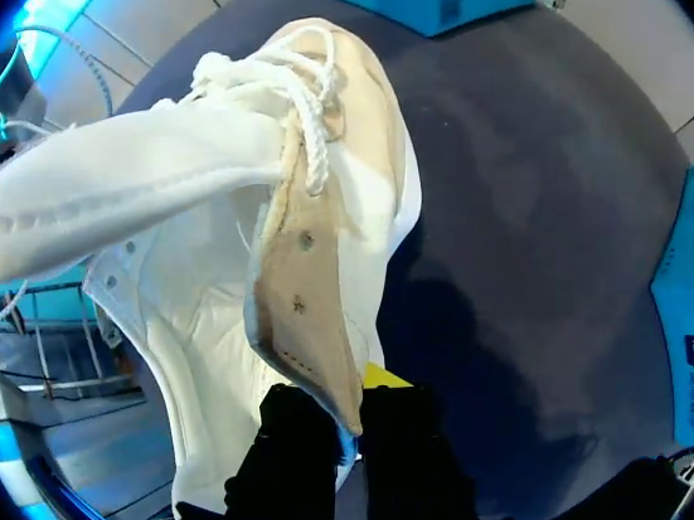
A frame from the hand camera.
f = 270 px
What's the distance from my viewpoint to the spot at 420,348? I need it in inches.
around 8.4 inches
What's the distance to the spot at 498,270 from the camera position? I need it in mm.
around 204 millimetres
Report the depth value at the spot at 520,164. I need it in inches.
around 8.1 inches
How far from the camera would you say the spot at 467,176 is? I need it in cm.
around 21.8 centimetres
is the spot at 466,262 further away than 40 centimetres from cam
no
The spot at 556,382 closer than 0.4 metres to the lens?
yes
